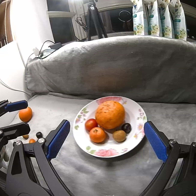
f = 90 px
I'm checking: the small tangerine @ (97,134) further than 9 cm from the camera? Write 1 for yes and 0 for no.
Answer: 1
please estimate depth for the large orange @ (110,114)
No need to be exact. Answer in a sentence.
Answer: It's about 19 cm away.
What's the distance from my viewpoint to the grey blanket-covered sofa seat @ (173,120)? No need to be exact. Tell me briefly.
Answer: Around 18 cm.
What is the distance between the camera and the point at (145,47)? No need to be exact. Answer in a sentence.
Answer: Its depth is about 17 cm.
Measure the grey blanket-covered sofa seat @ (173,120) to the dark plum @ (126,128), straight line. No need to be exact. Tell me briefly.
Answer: 14 cm or so.
